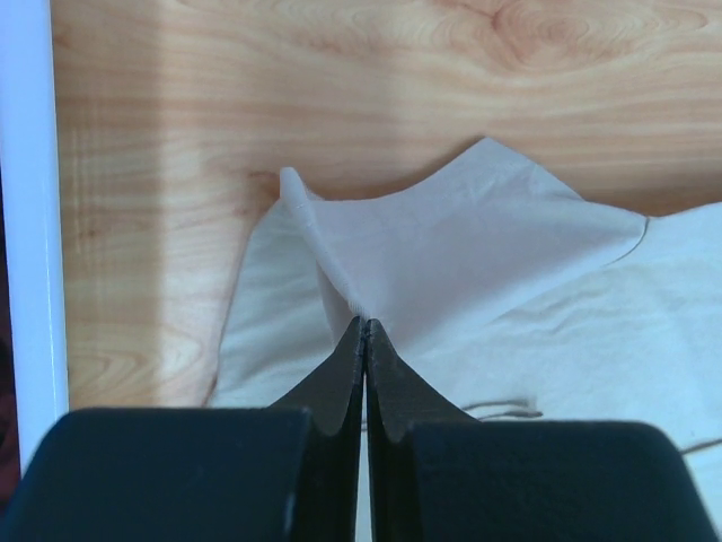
### Guess how far pixel (113, 44) is from the lens.
~20.8 centimeters.

### I need the actual distance from pixel (622, 47) to pixel (556, 112), not the on-screen one.
~5.9 centimeters.

### How far does pixel (368, 117) lie from the point of view of this shot?
~24.2 centimeters.

### Between pixel (694, 466) and pixel (524, 373), which is at greater depth?
Pixel (694, 466).

